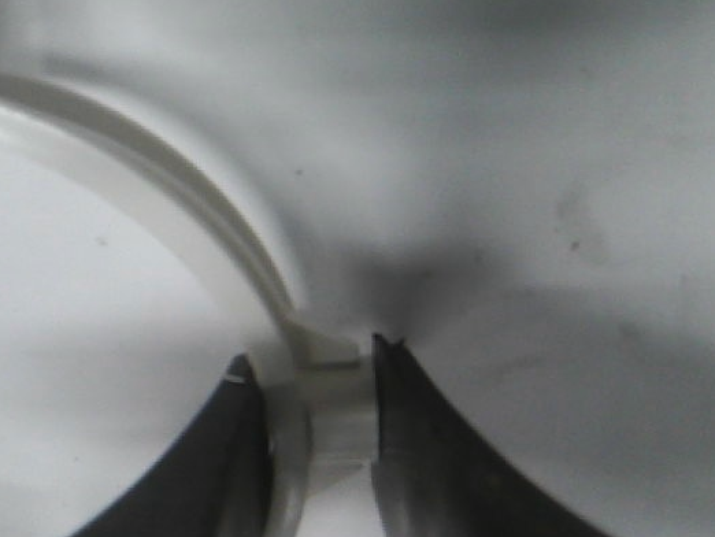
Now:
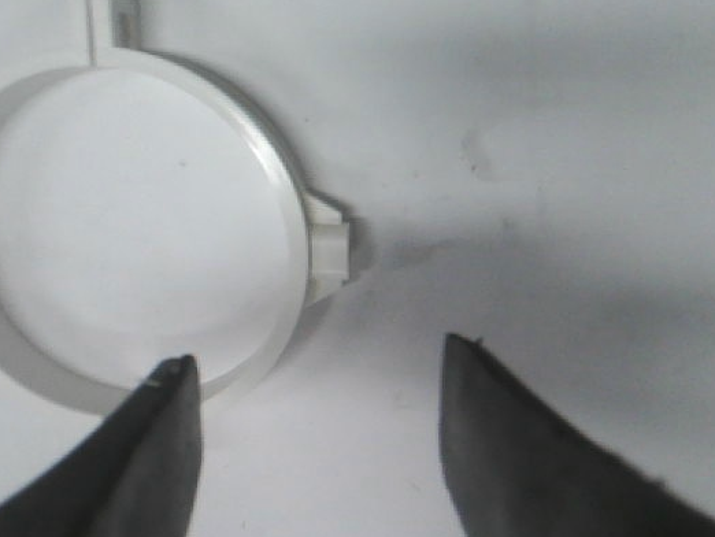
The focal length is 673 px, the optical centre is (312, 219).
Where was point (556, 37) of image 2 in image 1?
out of view
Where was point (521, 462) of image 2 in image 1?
on the gripper
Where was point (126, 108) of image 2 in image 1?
[6, 159]
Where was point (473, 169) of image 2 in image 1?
[573, 248]
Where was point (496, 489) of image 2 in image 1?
on the gripper
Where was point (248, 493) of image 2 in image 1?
out of view
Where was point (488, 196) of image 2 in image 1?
[597, 291]
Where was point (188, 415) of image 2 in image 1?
on the gripper
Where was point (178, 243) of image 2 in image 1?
[105, 362]
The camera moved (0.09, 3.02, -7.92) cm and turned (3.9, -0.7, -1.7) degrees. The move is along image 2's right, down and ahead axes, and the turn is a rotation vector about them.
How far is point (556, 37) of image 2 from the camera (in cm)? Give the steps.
Same point in image 1: out of view, so can't triangulate
Estimated depth ≈ 19.2 cm
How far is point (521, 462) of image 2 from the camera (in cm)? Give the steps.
Same point in image 1: it moves with the camera, so can't triangulate
Estimated depth ≈ 8.1 cm
